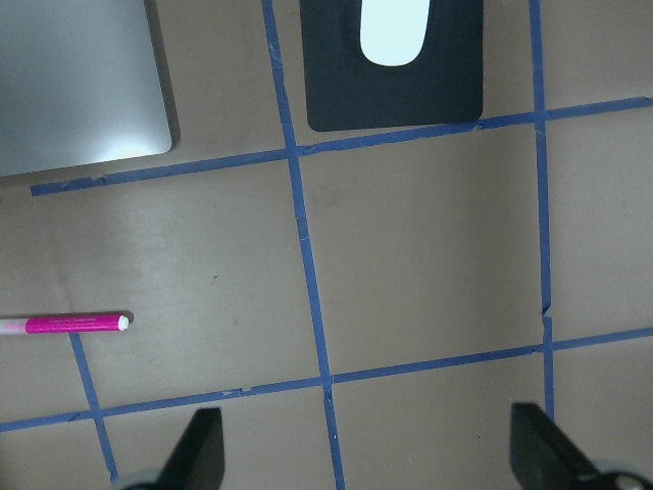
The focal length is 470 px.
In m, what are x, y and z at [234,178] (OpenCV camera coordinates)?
(-0.090, -0.064, 0.451)

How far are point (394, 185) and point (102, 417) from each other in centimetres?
38.7

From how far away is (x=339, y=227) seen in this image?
0.465 m

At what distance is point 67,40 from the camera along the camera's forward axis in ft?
1.353

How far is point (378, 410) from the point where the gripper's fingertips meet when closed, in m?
0.373

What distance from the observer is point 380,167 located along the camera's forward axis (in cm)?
45.4

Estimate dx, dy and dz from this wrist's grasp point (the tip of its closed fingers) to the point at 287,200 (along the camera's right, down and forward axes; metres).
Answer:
(-0.052, -0.100, 0.297)

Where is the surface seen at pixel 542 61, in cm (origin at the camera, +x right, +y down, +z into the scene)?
(19.8, -17.0, 43.9)

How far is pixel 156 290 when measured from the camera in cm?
47.2

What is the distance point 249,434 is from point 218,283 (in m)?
0.172

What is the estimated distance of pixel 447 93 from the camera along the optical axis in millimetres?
441

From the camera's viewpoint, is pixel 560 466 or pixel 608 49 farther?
pixel 608 49

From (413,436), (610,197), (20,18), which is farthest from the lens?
(413,436)

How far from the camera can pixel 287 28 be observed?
16.70 inches

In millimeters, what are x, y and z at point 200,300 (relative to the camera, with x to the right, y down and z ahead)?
(-128, 56, 476)

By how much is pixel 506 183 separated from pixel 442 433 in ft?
0.908

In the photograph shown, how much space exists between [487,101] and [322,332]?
276 millimetres

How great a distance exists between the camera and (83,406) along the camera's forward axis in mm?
496

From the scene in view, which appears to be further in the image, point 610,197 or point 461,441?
point 461,441

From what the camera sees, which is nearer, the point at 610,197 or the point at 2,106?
the point at 2,106

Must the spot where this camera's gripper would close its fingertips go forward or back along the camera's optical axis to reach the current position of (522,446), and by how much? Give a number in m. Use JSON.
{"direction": "back", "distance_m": 0.025}

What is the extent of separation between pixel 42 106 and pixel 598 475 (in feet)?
1.578

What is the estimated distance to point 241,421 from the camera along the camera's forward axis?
1.664ft

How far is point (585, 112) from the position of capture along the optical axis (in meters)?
0.450

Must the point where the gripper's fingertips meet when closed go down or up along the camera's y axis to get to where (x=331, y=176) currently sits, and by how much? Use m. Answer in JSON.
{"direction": "up", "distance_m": 0.124}

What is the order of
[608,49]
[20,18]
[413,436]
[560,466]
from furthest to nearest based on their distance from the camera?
[413,436], [608,49], [20,18], [560,466]

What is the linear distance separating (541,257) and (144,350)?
1.359 ft
